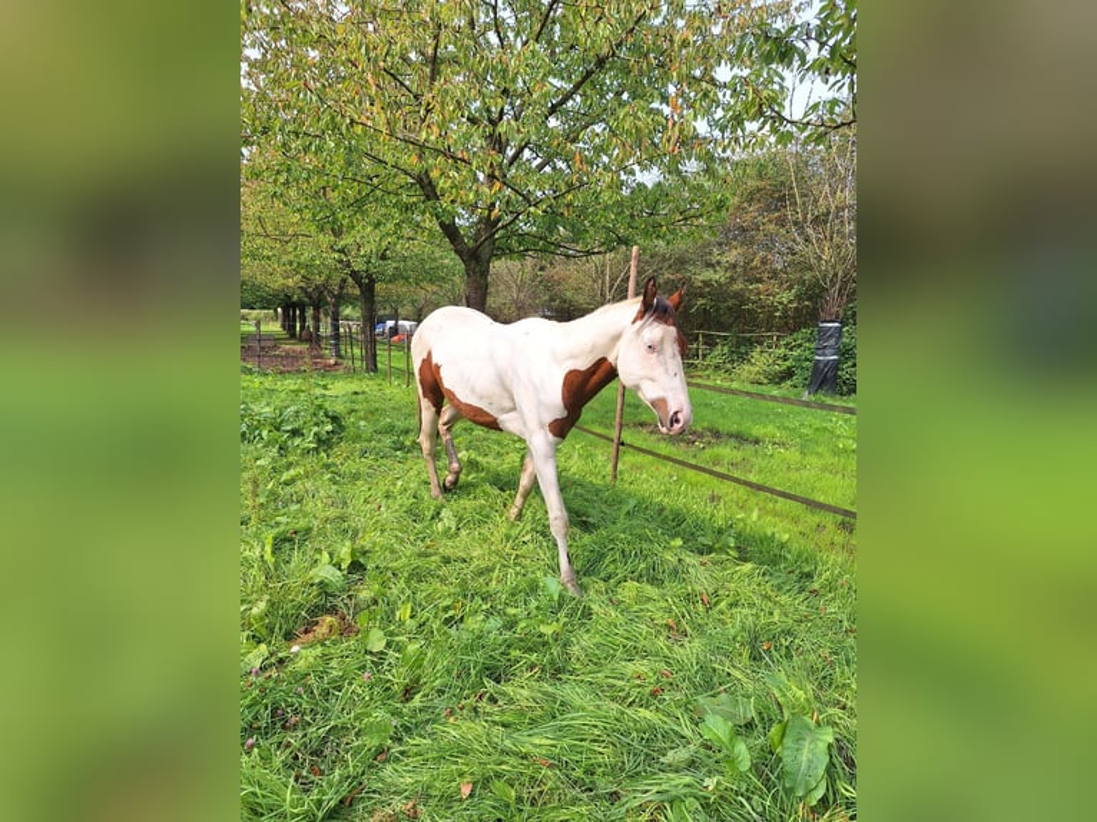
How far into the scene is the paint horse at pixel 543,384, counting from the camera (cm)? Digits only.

305.8

